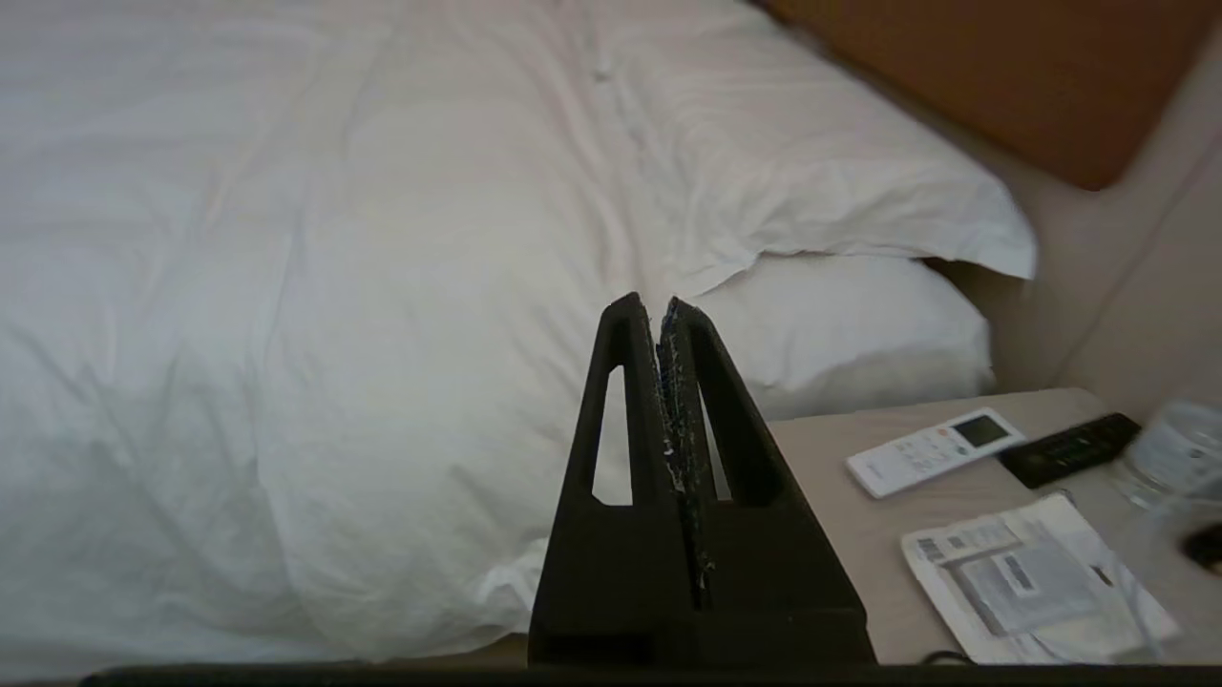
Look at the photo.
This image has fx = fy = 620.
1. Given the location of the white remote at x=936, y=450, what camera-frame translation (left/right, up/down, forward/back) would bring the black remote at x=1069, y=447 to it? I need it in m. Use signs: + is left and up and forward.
[0.143, -0.001, -0.011]
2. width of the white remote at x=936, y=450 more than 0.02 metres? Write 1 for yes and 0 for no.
1
